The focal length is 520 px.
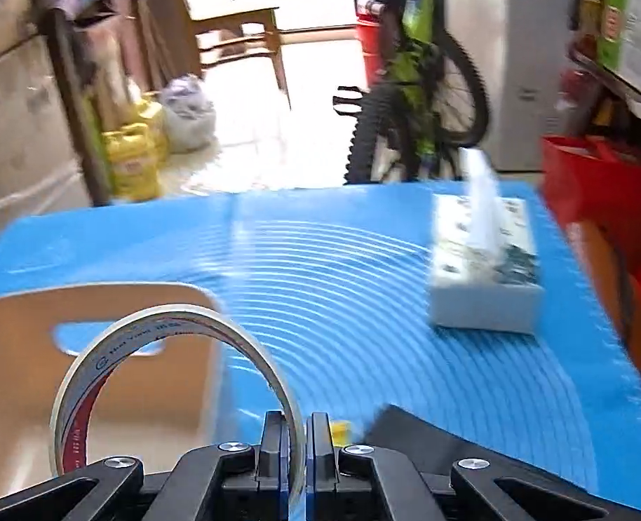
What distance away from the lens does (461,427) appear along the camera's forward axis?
34.5 cm

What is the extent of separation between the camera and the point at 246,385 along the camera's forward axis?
39.2cm

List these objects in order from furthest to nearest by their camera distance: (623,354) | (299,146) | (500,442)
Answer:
(299,146), (623,354), (500,442)

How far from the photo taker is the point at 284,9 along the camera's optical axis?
2.936 m

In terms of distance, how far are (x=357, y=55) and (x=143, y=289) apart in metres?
2.623

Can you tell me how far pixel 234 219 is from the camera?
1.905 ft

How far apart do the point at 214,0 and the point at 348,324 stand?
293.8 cm

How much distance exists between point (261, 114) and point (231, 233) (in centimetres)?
161.5

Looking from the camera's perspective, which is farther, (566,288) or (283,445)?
(566,288)

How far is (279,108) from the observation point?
6.949 feet

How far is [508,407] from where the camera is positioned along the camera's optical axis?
13.96 inches

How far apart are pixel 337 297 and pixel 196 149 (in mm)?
1509

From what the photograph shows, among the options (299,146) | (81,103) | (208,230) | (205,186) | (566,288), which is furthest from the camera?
(299,146)

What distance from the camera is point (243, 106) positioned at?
7.095 feet

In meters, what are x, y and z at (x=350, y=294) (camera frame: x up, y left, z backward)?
(-0.030, -0.026, -0.465)

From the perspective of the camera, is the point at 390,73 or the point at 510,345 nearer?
the point at 510,345

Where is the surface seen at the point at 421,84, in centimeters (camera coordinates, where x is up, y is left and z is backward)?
(34.0, -19.5, -95.8)

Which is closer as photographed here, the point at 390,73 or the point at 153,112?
the point at 390,73

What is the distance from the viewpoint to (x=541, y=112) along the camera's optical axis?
54.95 inches

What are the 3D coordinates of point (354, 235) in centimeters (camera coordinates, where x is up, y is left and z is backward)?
(2.5, -3.5, -53.7)

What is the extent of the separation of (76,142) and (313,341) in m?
1.148

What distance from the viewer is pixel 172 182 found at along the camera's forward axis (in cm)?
165.3

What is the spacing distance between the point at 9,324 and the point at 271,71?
93.89 inches
